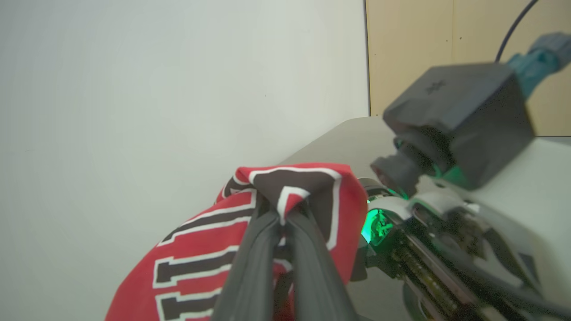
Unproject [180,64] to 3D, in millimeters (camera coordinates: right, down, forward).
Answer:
(-261, -230, 551)

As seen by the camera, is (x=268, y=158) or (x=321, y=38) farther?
(x=321, y=38)

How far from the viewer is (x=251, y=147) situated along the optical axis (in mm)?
768

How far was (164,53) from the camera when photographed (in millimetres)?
520

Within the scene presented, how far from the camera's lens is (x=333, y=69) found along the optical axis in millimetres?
1236

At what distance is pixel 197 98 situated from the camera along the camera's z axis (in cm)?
59.8

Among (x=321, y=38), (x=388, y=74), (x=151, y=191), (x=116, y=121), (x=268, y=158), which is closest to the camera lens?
(x=116, y=121)

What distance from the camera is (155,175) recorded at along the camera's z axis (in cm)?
52.7

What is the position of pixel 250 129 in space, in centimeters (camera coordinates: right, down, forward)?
(-11.2, -9.1, 75.9)

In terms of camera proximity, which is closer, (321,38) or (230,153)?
(230,153)

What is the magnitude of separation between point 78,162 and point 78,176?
0.027 metres

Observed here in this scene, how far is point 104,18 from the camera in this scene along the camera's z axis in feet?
1.382

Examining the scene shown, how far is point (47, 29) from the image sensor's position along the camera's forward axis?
0.357 metres

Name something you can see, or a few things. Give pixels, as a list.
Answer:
- clothing (209, 263)

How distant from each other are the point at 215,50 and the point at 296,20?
1.577 ft

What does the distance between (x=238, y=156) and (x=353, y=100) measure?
0.973m

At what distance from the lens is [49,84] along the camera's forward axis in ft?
1.208

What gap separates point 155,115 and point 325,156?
0.537 m
